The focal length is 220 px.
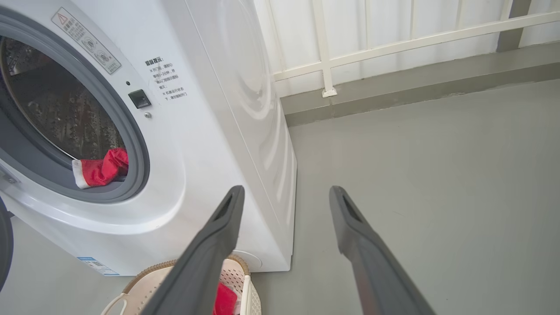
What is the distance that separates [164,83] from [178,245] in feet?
1.203

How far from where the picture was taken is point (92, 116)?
572 mm

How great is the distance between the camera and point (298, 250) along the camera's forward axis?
0.560 meters

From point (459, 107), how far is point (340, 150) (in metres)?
0.506

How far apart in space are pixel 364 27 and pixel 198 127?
40.32 inches

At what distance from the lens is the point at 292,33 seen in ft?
3.295

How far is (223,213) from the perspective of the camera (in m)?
0.088

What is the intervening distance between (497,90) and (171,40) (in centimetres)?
119.9

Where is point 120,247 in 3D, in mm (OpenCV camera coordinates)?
(-385, 215, 504)

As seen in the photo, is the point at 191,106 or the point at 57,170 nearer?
the point at 191,106

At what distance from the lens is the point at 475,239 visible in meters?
0.455

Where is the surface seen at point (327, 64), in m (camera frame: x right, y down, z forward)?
(0.216, -0.434, 1.004)

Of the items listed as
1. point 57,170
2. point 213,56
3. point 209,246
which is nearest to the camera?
point 209,246

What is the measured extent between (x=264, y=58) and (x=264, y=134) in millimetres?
235

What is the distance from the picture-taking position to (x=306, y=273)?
1.665 feet

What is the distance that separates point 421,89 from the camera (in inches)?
36.62

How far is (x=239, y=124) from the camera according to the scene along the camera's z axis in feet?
1.119

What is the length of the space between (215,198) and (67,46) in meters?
0.280

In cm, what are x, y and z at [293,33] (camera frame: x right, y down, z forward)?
(6.0, -58.6, 100.6)

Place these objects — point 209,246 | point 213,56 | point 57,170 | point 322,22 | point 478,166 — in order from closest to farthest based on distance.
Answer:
point 209,246
point 213,56
point 57,170
point 478,166
point 322,22

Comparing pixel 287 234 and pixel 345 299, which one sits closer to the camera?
pixel 345 299

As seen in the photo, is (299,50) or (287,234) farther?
(299,50)

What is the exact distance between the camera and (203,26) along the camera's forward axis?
269mm
